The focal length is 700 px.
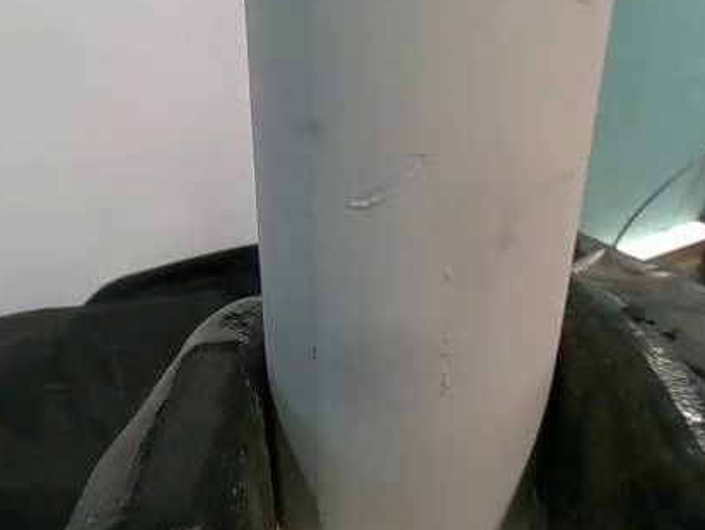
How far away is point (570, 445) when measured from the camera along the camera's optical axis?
0.074 meters

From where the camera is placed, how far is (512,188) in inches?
2.47

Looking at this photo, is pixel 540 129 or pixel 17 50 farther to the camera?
pixel 17 50

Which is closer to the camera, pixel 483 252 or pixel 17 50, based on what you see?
pixel 483 252

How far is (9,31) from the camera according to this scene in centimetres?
51.6

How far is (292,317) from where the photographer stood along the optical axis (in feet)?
0.230

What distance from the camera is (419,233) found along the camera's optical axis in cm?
6.3

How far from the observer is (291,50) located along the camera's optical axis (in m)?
0.061

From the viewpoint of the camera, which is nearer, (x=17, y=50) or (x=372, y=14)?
(x=372, y=14)

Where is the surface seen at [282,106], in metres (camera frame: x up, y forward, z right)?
(0.014, 0.063, -0.006)

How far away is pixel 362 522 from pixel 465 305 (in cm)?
2.8

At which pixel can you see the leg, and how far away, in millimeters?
(419, 252), 63 millimeters

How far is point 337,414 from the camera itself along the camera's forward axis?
7.1 centimetres

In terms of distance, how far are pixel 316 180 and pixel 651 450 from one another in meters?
0.038

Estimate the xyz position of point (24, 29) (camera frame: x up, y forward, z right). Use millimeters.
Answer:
(184, 522, -257)

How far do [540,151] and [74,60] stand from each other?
0.567 m

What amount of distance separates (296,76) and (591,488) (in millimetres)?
48

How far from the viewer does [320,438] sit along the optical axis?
0.241ft
